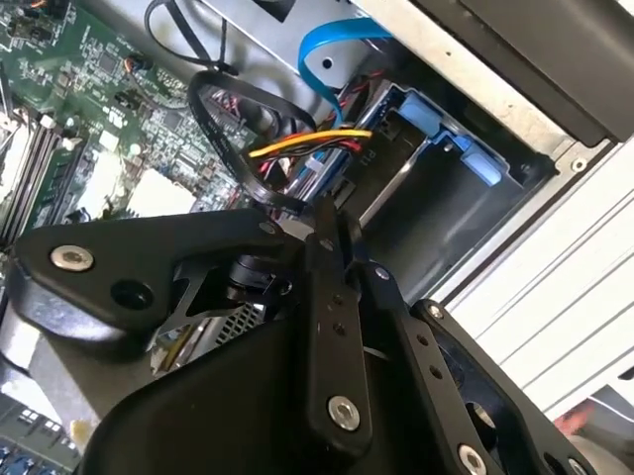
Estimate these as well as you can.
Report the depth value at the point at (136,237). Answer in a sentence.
In this image, the depth of the point at (136,237) is roughly 3.3 in.
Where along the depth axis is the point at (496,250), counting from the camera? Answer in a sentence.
The point at (496,250) appears at a camera distance of 6.2 in.
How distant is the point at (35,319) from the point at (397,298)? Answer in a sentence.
The straight-line distance between the point at (397,298) and the point at (35,319) is 3.2 in.
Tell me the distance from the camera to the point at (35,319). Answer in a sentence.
Looking through the camera, the point at (35,319) is about 2.6 in away.
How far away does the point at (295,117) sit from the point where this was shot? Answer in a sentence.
Looking through the camera, the point at (295,117) is about 11.5 in away.
